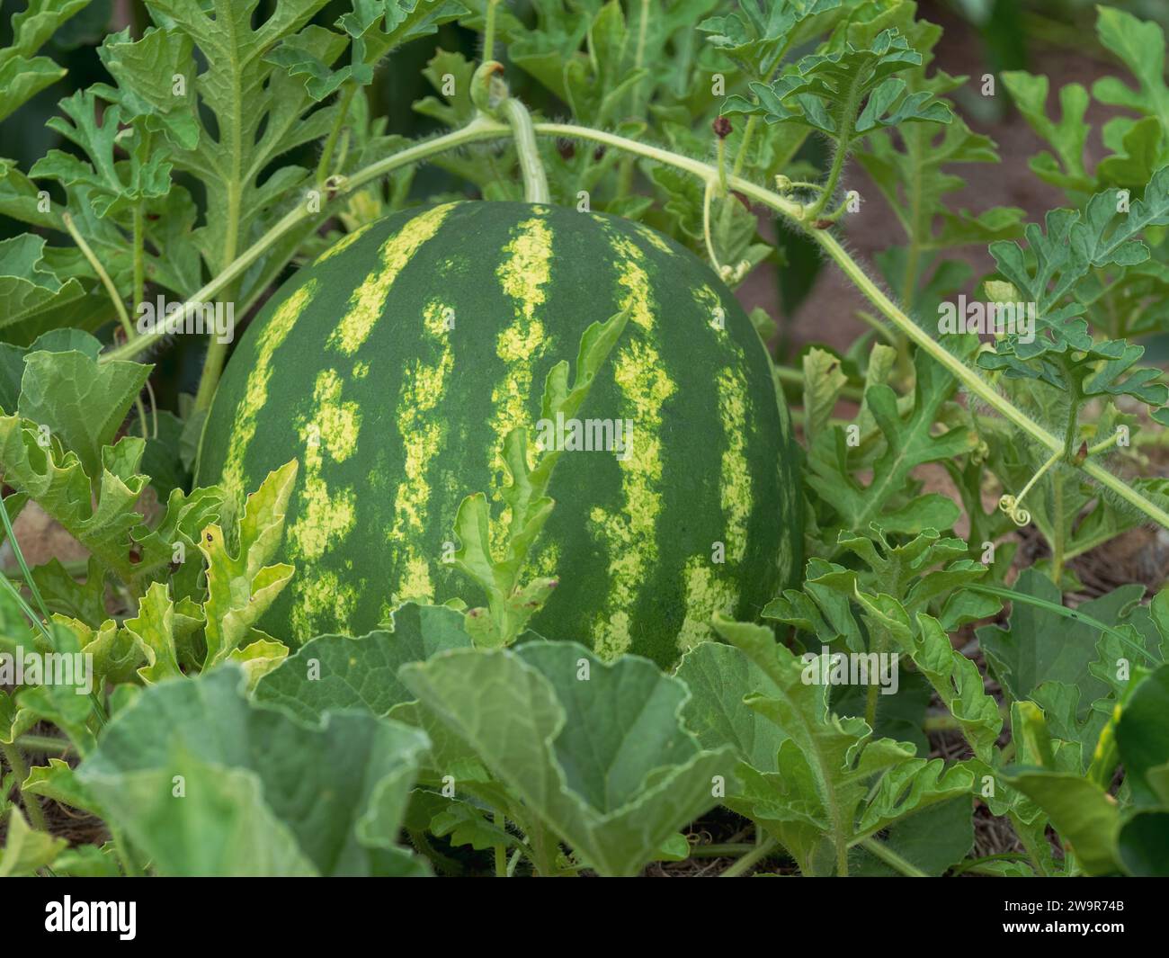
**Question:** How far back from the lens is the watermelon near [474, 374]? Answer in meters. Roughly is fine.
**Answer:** From the viewpoint of this photo, the watermelon near [474, 374] is 0.91 meters away.

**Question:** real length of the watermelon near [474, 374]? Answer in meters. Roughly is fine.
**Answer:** The estimated length of the watermelon near [474, 374] is 0.27 meters.

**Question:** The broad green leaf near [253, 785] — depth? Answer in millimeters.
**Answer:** Measured from the camera, the broad green leaf near [253, 785] is 625 millimeters away.

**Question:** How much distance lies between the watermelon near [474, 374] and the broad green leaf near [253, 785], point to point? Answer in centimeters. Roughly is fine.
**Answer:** The direct distance between the watermelon near [474, 374] and the broad green leaf near [253, 785] works out to 33 centimeters.

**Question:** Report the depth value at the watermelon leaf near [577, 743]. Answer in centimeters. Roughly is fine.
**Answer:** The estimated depth of the watermelon leaf near [577, 743] from the camera is 73 centimeters.

